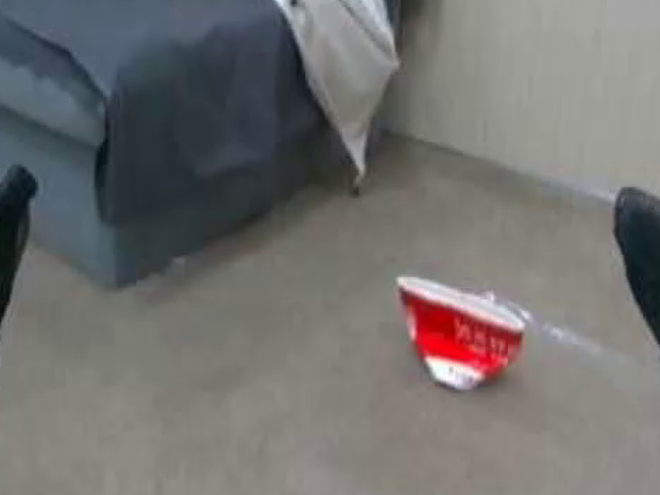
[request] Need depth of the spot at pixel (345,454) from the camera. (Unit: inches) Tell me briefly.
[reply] Estimated at 29.2 inches.
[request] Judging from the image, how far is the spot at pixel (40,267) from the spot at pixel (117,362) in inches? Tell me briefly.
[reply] That's roughly 10.0 inches.
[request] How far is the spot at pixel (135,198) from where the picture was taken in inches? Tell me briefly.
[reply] I'd estimate 35.1 inches.
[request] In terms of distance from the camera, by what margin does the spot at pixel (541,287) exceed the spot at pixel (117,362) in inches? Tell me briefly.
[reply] Just about 7.6 inches.
